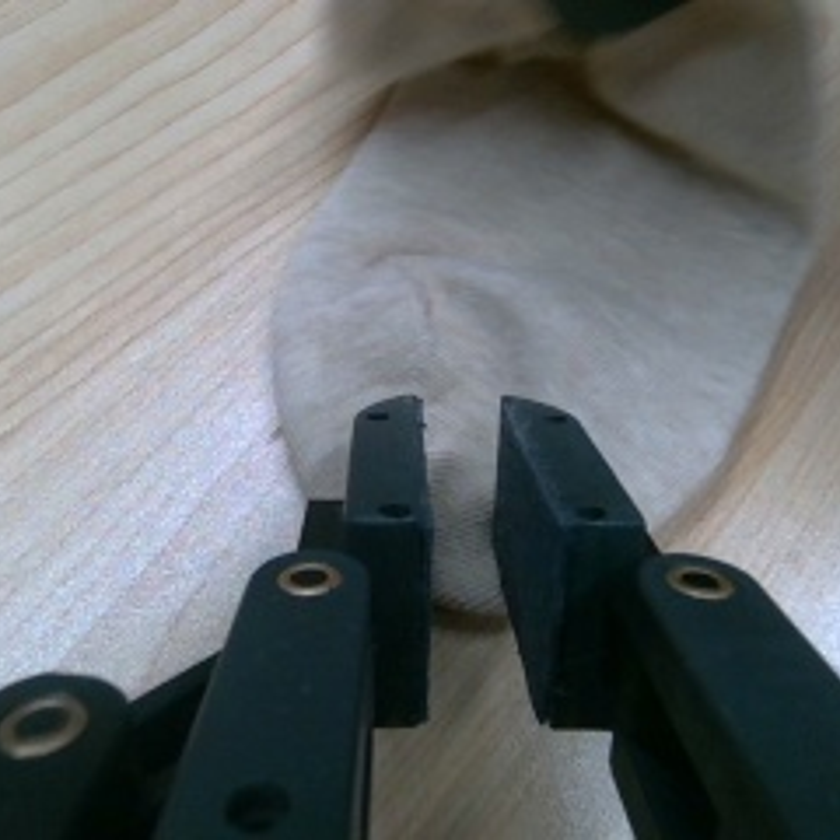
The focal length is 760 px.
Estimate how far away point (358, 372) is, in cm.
11.1
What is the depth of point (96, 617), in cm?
10.7
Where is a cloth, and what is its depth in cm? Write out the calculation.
Position in the image: (558, 246)
Edge pixels: (278, 306), (789, 306)
Apparent size = 789 − 278 = 511 px
Actual size ≈ 9.2 cm
Depth = focal length × actual size / apparent size = 760 × 9.2 / 511 = 13.7 cm
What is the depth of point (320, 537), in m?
0.08
